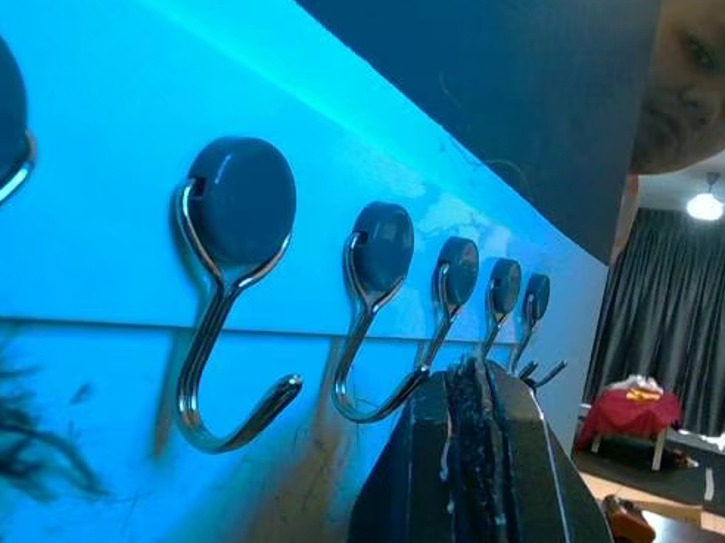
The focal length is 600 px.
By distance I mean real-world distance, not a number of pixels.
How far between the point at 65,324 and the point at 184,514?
40 millimetres

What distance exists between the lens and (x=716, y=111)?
49.3cm

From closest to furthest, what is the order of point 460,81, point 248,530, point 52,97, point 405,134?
point 52,97
point 248,530
point 405,134
point 460,81

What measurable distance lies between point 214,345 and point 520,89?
138 millimetres

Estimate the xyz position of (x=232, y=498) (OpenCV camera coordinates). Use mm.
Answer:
(-22, 38, 100)

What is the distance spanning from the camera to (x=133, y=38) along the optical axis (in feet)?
0.226

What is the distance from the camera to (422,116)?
134mm

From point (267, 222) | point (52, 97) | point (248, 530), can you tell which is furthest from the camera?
point (248, 530)

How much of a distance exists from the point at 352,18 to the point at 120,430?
7.8 cm

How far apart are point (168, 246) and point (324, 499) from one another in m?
0.072

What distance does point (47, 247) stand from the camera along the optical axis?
0.208 ft

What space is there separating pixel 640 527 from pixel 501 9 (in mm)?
730

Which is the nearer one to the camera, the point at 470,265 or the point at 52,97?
the point at 52,97

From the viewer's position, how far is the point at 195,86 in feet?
0.252

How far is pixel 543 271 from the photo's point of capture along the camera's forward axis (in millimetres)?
234

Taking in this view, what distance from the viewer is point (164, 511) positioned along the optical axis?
0.088m

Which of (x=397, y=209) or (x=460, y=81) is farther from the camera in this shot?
(x=460, y=81)

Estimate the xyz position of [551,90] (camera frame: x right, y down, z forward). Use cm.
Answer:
(6.6, -6.4, 21.0)

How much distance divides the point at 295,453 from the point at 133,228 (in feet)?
0.193

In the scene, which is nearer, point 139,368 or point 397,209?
point 139,368

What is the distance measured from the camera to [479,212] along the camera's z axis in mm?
170

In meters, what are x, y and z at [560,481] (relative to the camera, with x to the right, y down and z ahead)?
(0.025, 0.026, 0.074)

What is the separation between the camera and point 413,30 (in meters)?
0.125
